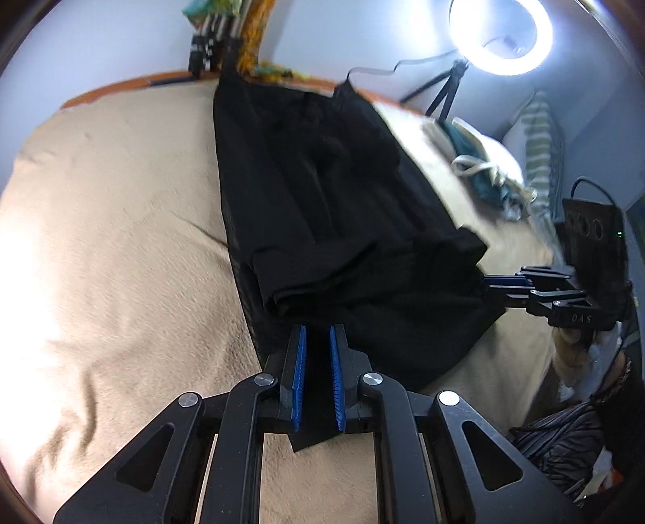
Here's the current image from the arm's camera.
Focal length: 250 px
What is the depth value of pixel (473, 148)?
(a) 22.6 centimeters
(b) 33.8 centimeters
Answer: b
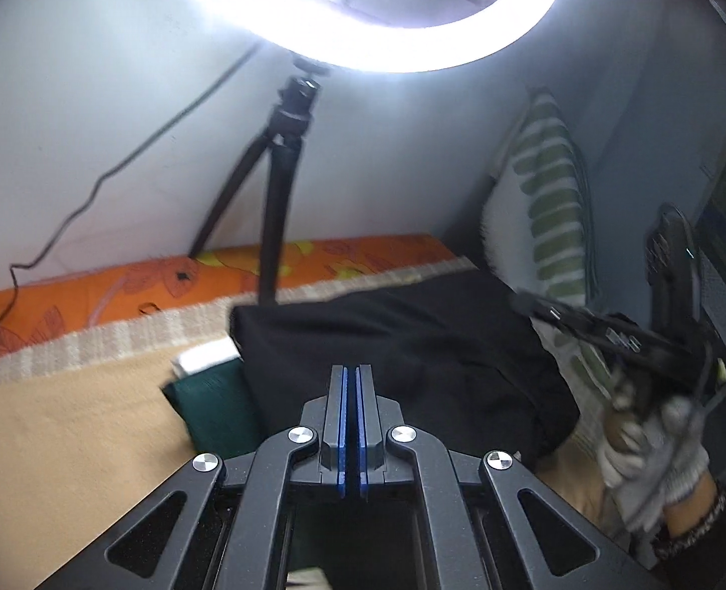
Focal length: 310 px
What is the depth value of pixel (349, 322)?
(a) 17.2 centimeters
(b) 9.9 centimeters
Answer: a
